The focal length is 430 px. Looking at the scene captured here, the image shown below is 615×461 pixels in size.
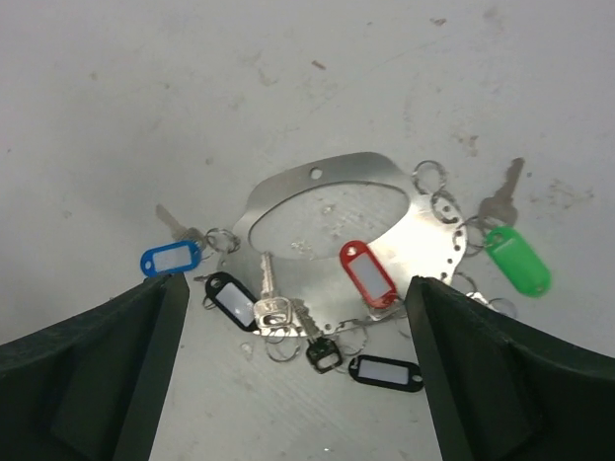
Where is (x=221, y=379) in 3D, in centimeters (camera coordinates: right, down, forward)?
(-6.0, 10.4, 29.8)

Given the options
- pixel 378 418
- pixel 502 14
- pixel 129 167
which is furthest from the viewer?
pixel 129 167

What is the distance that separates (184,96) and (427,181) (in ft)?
0.661

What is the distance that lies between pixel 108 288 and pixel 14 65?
23.0cm

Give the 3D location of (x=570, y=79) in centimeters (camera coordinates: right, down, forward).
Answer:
(17.9, -10.3, 29.0)

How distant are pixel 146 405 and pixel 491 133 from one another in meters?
0.271

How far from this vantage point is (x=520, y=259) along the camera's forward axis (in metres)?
0.272

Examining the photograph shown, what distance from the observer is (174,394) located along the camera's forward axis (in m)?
0.302

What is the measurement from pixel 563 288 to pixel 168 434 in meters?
0.281

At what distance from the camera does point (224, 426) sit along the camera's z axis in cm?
29.2

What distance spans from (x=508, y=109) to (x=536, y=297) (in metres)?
0.128

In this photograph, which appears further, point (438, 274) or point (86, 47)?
point (86, 47)

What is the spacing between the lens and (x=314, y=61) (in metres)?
0.326

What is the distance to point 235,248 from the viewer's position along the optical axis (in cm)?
31.0

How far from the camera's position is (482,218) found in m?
0.284

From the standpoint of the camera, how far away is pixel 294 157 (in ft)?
1.036

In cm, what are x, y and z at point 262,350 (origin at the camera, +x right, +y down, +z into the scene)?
(-3.1, 8.3, 29.6)

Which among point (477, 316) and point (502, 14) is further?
point (502, 14)

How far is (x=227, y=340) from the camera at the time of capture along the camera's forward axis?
30.2 cm

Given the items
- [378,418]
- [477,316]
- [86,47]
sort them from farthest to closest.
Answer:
[86,47] > [378,418] > [477,316]

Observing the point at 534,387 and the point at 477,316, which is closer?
the point at 534,387

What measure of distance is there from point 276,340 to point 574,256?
7.90 inches

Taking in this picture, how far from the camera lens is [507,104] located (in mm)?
295
